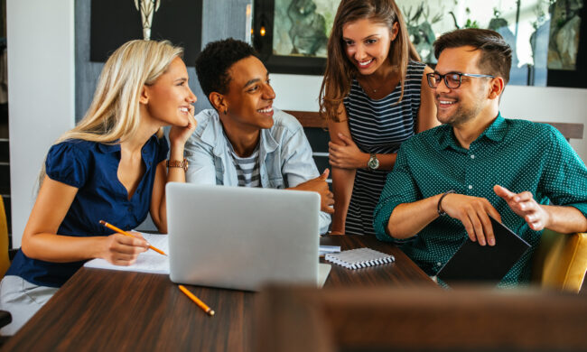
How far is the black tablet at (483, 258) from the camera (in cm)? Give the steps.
Edges: (495, 220), (438, 282)
Actual size parallel to the image plane ~ 22.0 cm
Size in pixels = sqrt((495 - 438)**2 + (282 - 220)**2) = 84 px
Focal length ~ 490 px
Distance from the camera = focal length * actual size / size in pixels = 490 * 22.0 / 84 = 128.3 cm
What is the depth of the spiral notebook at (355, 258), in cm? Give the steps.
Edges: (324, 256), (394, 260)
Actual size parallel to the image plane ~ 19.2 cm
Size in pixels = sqrt((394 - 324)**2 + (260 - 256)**2) = 70 px
Distance from the camera = focal length * actual size / size in pixels = 490 * 19.2 / 70 = 134.4 cm
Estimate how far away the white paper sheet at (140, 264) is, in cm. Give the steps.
Edges: (83, 264), (169, 272)
Actual size parallel to the image plane ~ 21.6 cm
Size in pixels = sqrt((169 - 83)**2 + (272 - 264)**2) = 86 px
Distance from the camera = focal length * actual size / size in pixels = 490 * 21.6 / 86 = 123.1 cm
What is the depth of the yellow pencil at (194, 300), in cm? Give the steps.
Edges: (178, 285), (213, 315)
Actual size parallel to the image plane ~ 9.5 cm
Size in pixels = sqrt((213 - 178)**2 + (315 - 285)**2) = 46 px
Distance from the camera = focal length * actual size / size in pixels = 490 * 9.5 / 46 = 101.2 cm
